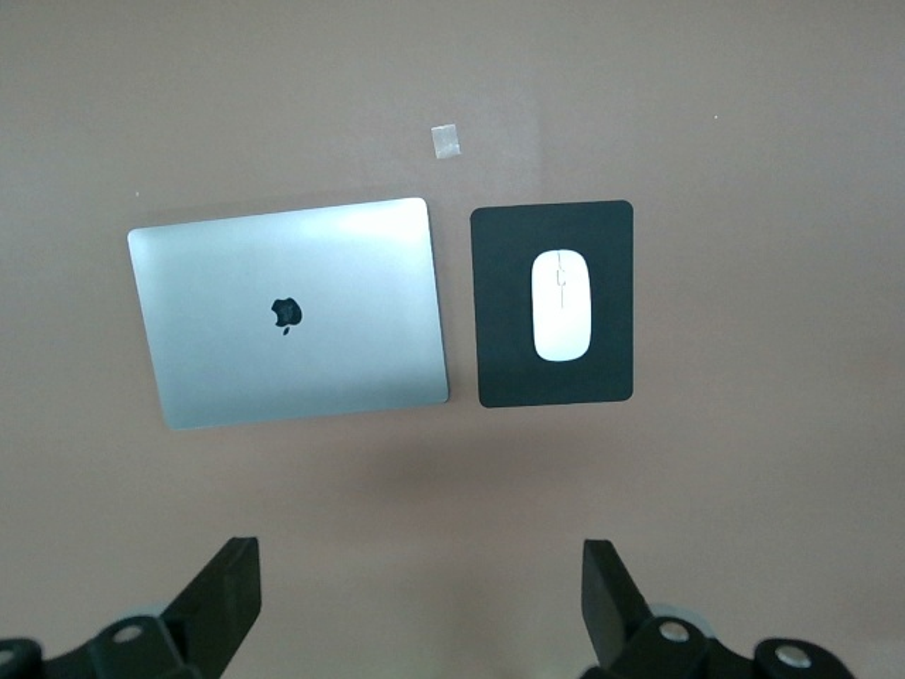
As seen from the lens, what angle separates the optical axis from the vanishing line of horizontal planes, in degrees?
80 deg
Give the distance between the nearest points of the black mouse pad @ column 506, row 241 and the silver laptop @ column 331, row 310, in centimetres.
3.3 cm
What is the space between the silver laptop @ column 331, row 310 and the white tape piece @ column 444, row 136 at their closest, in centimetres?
4.4 cm
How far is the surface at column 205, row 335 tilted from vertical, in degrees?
88 deg
